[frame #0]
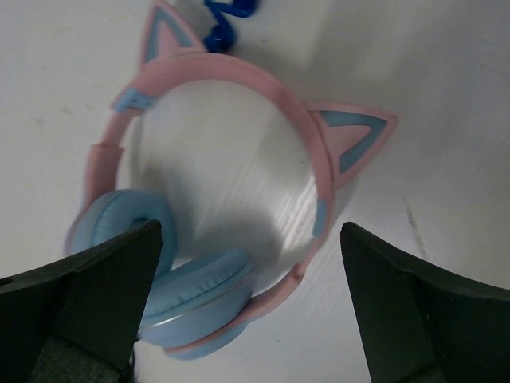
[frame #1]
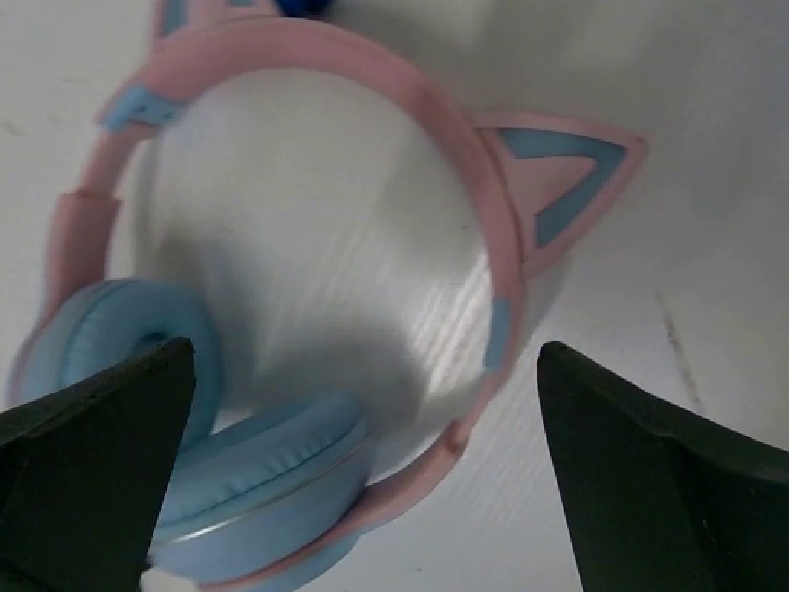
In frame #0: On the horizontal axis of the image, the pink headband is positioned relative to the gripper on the right.
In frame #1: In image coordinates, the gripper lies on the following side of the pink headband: left.
